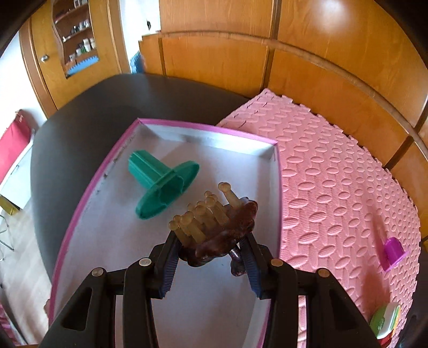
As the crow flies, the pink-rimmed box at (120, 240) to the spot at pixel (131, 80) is 615 mm.
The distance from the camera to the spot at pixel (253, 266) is 80 mm.
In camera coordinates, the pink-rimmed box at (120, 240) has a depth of 140 mm.
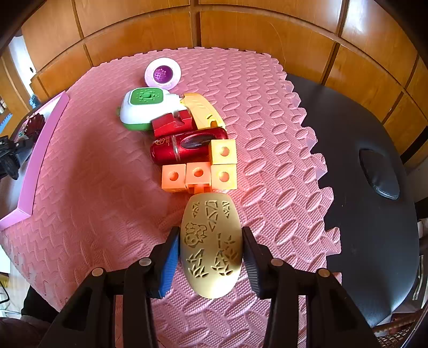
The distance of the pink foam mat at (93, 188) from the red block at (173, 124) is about 109 mm.
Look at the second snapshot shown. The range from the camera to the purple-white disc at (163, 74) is 203 mm.
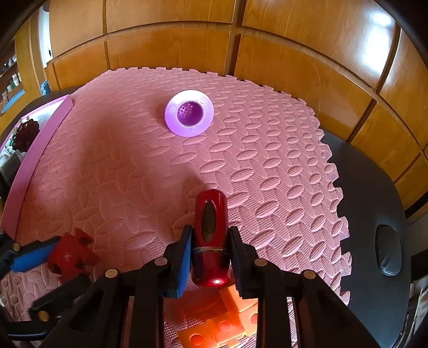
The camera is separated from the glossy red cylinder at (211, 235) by 104 mm.
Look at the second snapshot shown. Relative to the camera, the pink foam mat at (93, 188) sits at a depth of 146 mm.
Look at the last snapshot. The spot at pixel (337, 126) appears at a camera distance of 333 mm.
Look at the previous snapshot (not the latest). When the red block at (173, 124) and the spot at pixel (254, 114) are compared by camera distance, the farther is the spot at pixel (254, 114).
